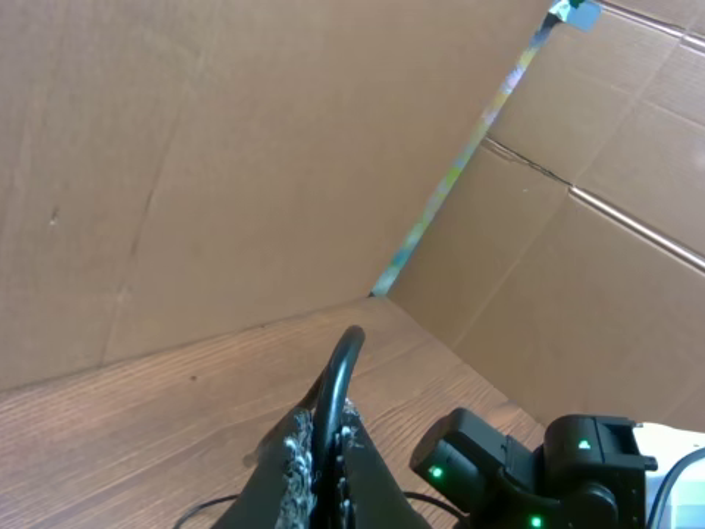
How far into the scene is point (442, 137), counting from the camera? Depth: 957 mm.
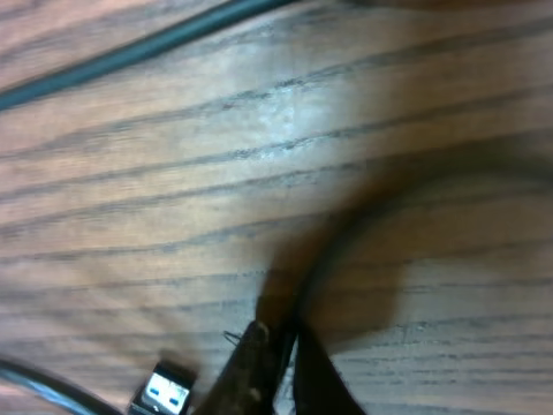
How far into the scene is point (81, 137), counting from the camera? Depth: 89 mm.
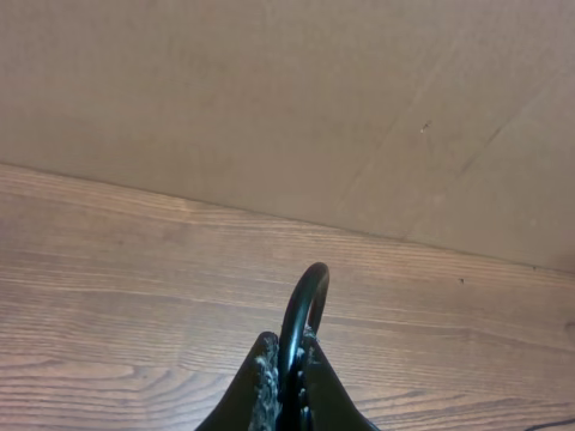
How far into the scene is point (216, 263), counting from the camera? Depth: 549 mm.
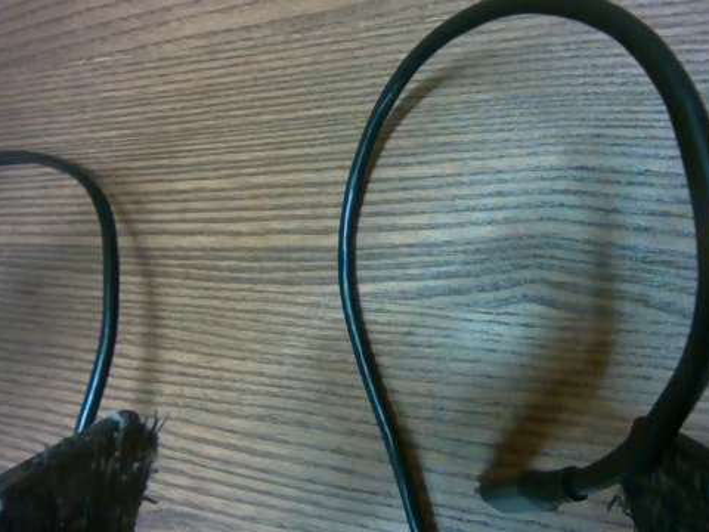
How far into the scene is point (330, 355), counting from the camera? Depth: 159 mm.
